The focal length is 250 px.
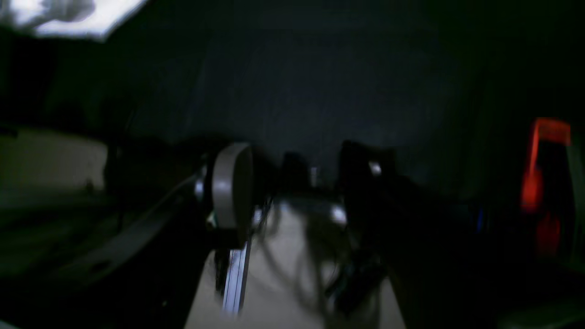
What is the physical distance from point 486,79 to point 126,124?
0.296m

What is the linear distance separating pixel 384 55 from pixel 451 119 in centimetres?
7.0

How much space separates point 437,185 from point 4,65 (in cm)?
41.4

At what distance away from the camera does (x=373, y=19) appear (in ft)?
0.639

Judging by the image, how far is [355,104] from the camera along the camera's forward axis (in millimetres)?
196

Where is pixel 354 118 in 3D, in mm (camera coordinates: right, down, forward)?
(48, -36, 196)

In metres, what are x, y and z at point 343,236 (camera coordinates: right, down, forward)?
(0.039, 0.056, 0.197)

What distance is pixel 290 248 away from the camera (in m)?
0.203

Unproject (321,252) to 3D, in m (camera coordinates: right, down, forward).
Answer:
(0.022, 0.069, 0.199)

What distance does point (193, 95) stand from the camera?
215 millimetres

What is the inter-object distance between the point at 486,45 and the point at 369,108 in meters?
0.096

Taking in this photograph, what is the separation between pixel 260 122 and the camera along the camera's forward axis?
0.206m

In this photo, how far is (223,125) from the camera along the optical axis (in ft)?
0.692

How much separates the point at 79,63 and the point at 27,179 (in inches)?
4.82

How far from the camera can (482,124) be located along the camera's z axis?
0.184 m

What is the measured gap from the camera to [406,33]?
192 mm

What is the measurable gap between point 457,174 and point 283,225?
5.44 inches

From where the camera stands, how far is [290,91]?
203mm
